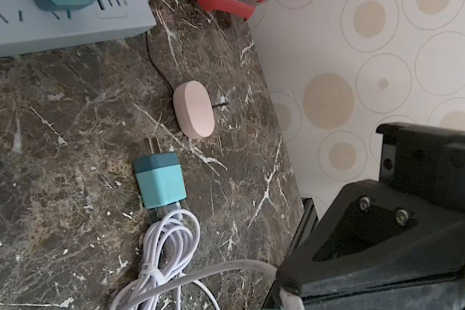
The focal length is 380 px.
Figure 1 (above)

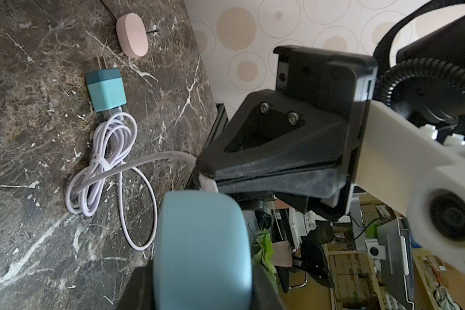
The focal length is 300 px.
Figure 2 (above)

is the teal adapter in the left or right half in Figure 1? left
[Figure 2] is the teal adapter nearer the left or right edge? left
